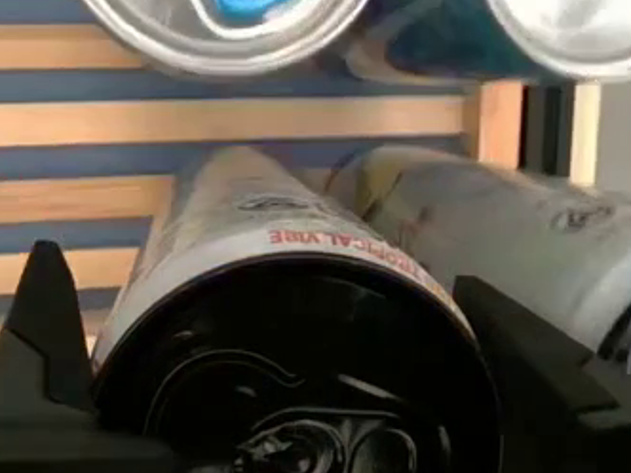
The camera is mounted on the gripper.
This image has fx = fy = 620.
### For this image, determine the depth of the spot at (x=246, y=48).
9.2 cm.

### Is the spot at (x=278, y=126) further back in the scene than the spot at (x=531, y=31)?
Yes.

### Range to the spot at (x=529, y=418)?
8.4 cm.

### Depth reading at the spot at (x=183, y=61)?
9.0 cm.

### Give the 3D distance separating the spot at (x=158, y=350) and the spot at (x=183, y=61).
4.3 cm.

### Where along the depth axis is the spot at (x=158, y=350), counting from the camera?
7.9 cm.

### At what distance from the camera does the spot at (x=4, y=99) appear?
19.9 cm.

